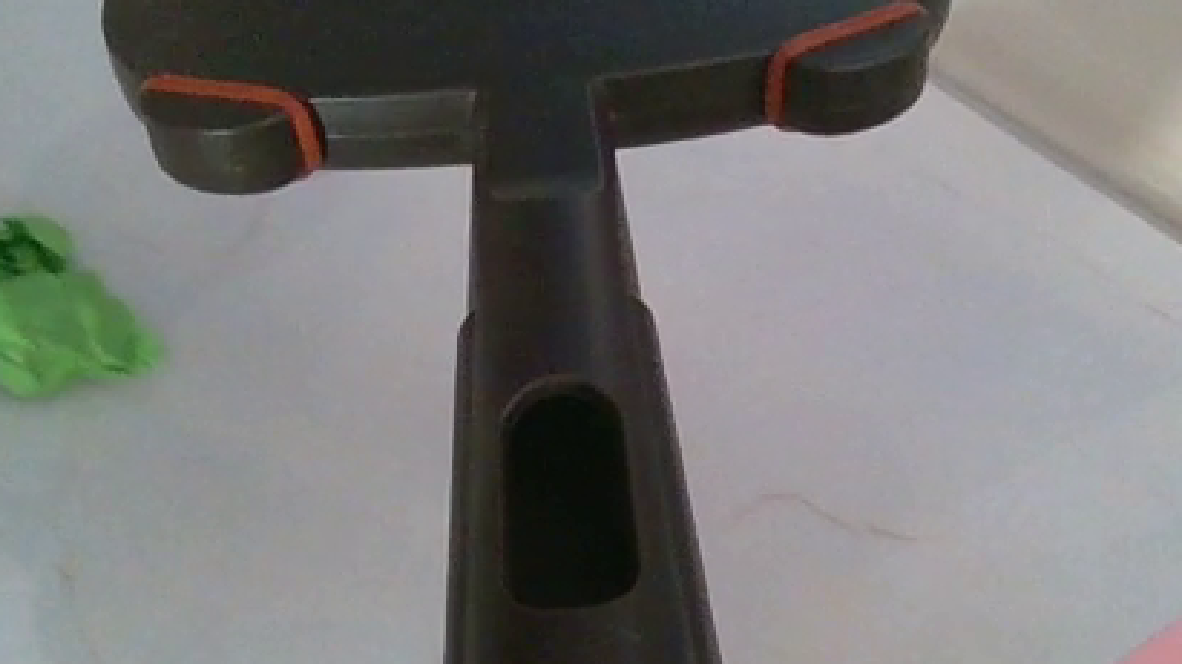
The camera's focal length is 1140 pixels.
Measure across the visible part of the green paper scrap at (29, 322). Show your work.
True span ≈ 5.6 cm
Edges: (6, 218), (45, 392)
Apparent span = √((45 − 6)² + (392 − 218)²) = 178 px
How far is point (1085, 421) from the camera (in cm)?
54.1
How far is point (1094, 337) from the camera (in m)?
0.575
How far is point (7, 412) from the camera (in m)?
0.331
